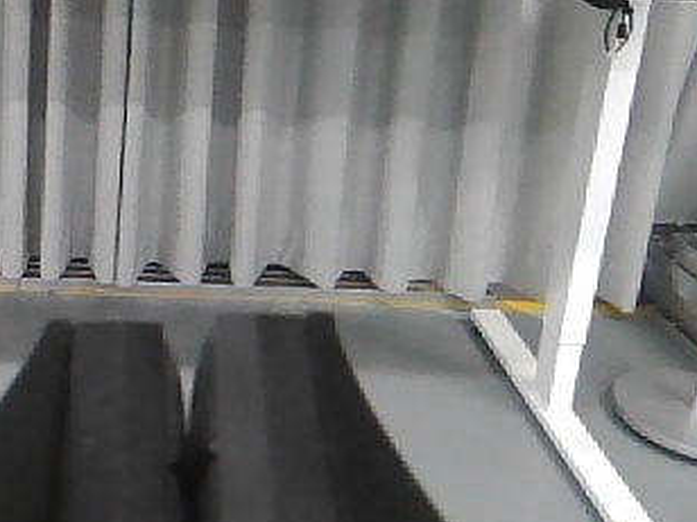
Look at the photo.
Prompt: Based on this photo, what's the distance between point 159,75 and point 664,281 in feet? Just the number.
Response: 3.7

Prompt: What's the straight distance from point 526,353 over to point 139,145 in feet? Just the number.
Response: 2.7

Prompt: What is the distance between the camera and point 159,75 in feet? Just the number.
Response: 6.8

Prompt: Distance between point 666,102 and point 541,303 please
Give it in feet. Just the number.
Response: 1.6

Prompt: Point 664,281 — depth in feet? Just the number.
Response: 8.0

Prompt: Please report the distance between the lens and point 139,145. Give it in feet. Just the number.
Response: 6.9

